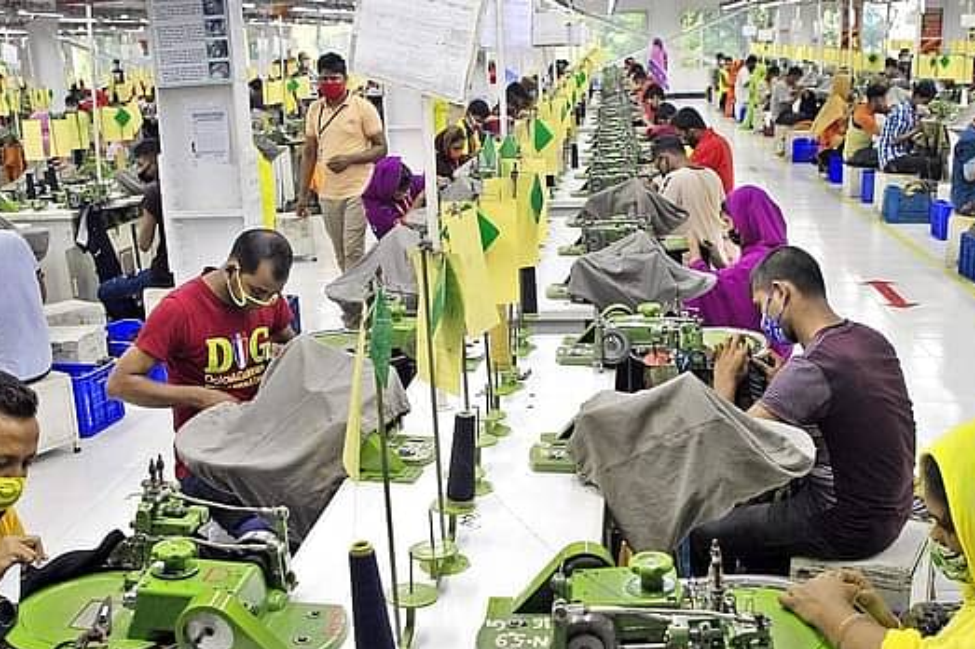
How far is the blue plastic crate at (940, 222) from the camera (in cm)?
1070.3
